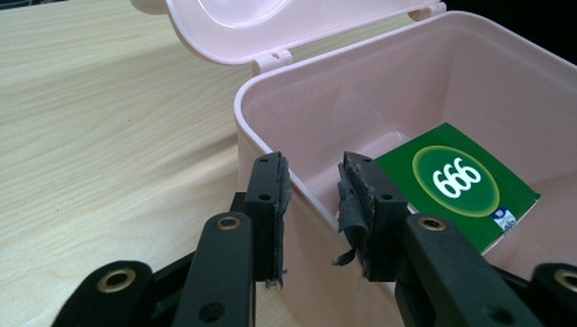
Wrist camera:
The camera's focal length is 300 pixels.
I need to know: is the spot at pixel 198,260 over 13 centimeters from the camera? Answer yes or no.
No

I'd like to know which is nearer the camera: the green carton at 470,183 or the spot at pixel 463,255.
spot at pixel 463,255

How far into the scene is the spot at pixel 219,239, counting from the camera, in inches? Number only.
2.5

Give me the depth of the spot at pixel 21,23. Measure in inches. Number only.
13.2

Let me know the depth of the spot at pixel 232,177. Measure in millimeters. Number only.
250

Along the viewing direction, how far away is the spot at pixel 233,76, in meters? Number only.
0.333

